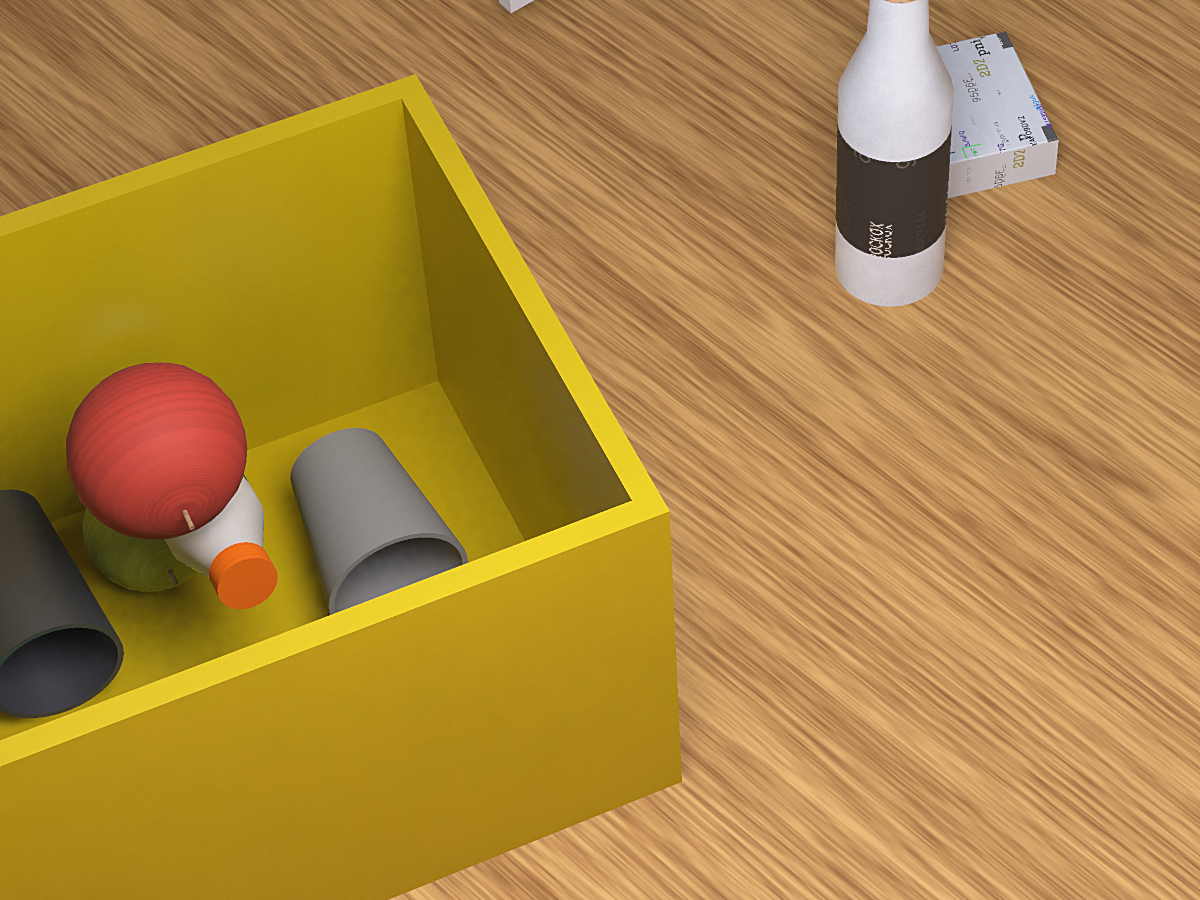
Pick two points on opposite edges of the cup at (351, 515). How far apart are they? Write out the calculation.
Physical span ≈ 6.1 cm
Edges: (306, 533), (420, 490)
Apparent span = √((420 − 306)² + (533 − 490)²) = 122 px
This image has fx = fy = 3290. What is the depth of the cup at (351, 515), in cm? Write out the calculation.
Depth = focal length × physical span / apparent span = 3290 × 6.1 / 122 = 164.5 cm
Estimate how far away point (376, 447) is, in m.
1.675
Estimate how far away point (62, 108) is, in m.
1.923
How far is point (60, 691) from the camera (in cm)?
165.8
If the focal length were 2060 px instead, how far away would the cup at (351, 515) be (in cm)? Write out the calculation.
Depth = focal length × physical span / apparent span = 2060 × 6.1 / 122 = 103.0 cm
